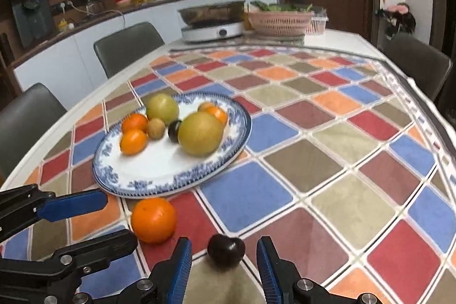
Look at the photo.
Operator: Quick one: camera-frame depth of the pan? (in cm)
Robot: around 62 centimeters
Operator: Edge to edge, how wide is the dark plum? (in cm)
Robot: around 3 centimeters
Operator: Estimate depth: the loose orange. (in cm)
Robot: around 17 centimeters
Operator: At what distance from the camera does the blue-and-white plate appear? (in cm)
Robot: around 22 centimeters
